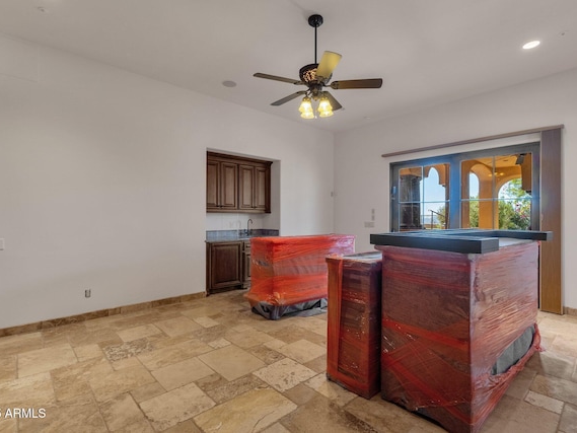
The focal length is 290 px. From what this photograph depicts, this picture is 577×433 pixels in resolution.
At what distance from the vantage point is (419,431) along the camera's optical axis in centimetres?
172

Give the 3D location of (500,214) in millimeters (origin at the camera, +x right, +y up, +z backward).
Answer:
(3204, 31, -4354)

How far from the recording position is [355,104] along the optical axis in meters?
5.03

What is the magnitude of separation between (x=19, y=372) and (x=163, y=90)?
3.63 meters

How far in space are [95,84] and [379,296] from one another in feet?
13.6

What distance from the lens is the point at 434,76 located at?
13.1 ft

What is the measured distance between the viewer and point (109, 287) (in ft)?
12.7

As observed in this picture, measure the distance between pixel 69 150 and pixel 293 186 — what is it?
3.65 metres

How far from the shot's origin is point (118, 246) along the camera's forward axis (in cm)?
395

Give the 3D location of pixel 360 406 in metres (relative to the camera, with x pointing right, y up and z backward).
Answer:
(0.48, -1.27, -1.96)

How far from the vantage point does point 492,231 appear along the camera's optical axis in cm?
301

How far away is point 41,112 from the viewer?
3444mm

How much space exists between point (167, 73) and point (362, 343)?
410cm

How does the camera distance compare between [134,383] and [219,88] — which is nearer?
[134,383]

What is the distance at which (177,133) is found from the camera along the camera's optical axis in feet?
14.7

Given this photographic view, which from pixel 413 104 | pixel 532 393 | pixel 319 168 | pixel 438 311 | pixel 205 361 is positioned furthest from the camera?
pixel 319 168

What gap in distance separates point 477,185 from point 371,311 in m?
3.73

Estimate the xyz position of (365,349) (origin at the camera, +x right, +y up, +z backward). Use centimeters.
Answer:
(54, -92, -203)

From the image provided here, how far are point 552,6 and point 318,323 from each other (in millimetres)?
3888

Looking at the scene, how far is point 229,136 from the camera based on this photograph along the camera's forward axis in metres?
5.06

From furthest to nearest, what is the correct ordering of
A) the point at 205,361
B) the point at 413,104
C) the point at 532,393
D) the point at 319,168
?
1. the point at 319,168
2. the point at 413,104
3. the point at 205,361
4. the point at 532,393

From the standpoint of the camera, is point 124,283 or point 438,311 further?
point 124,283

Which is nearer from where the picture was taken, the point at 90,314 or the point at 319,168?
the point at 90,314
